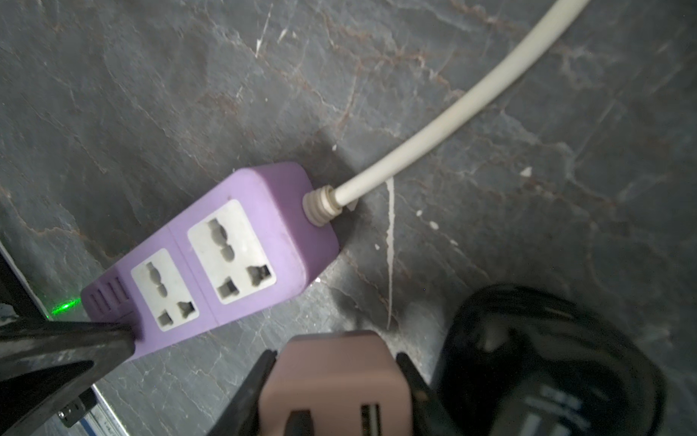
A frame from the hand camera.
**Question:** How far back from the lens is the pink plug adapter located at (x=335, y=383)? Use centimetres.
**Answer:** 6.7

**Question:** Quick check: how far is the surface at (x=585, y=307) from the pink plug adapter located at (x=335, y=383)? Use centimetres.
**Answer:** 9.0

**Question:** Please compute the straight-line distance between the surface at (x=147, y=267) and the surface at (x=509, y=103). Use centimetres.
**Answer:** 16.3

